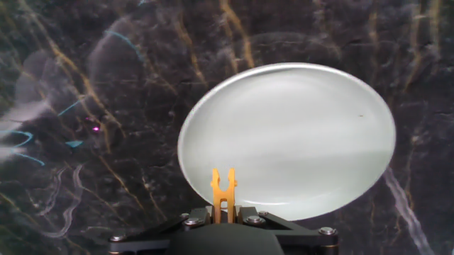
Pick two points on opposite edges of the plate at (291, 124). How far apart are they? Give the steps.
Actual span ≈ 19.1 cm
Opposite edges: (187, 116), (388, 161)
Apparent span = sqrt((388 - 187)^2 + (161 - 116)^2) = 206 px
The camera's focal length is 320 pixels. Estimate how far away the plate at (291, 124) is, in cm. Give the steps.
Depth = focal length * actual span / apparent span = 320 * 19.1 / 206 = 29.7 cm
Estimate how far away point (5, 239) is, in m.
0.435
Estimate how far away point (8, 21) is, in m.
0.252
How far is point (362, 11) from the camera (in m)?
0.246
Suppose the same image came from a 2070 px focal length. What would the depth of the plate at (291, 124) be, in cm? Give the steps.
Depth = focal length * actual span / apparent span = 2070 * 19.1 / 206 = 191.9 cm
